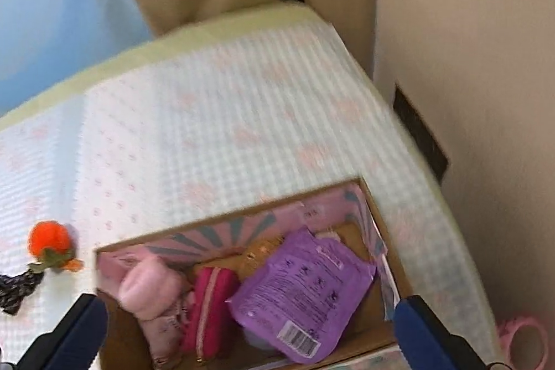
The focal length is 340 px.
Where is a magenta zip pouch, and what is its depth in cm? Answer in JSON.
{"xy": [209, 312], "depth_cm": 32.5}
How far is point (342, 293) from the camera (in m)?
0.325
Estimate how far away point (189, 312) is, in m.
0.359
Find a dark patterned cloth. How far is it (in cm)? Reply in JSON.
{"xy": [13, 289], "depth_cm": 44.7}
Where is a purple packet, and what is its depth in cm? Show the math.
Location: (300, 292)
Edge pixels: (260, 267), (346, 328)
Apparent span = sqrt((346 - 260)^2 + (328 - 267)^2) = 105 px
True span ≈ 10.3 cm
Distance from the camera = focal length * true span / apparent span = 340 * 10.3 / 105 = 33.4 cm
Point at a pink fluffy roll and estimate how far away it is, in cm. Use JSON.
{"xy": [145, 289], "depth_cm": 34.9}
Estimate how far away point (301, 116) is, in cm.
50.5
